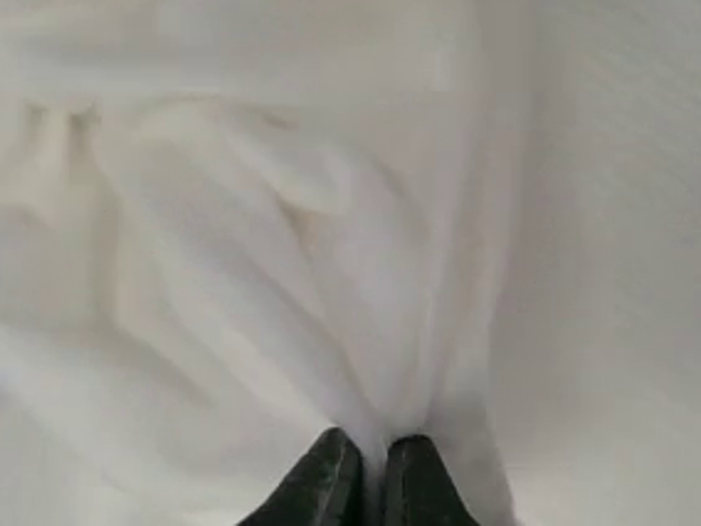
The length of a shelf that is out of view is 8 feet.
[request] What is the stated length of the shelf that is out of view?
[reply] 8 feet
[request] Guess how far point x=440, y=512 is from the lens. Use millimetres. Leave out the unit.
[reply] 105
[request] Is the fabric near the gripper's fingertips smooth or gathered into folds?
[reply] Gathered into folds
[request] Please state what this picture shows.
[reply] The picture shows two dark gripper fingers at a piece of white fabric that is bunched into folds.
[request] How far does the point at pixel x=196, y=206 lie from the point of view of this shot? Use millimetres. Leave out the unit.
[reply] 197
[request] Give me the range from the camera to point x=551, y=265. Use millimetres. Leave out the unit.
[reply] 206
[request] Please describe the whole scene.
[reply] A crumpled white cloth occupies much of the view, with its folds converging towards two dark gripper fingers at the bottom edge. A plain, pale surface is visible on the right side.
